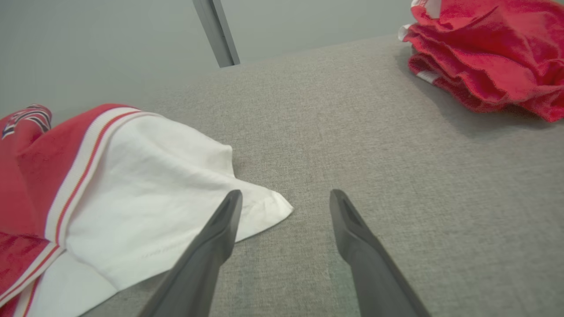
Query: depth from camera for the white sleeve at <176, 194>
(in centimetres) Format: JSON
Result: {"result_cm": 13.4}
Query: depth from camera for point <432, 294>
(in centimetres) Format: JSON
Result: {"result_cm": 10.5}
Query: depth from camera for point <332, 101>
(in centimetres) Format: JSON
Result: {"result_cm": 20.9}
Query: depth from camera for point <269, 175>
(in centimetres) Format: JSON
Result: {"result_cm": 16.3}
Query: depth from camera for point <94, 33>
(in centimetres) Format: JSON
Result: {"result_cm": 56.1}
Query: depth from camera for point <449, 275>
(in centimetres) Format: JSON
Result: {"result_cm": 10.8}
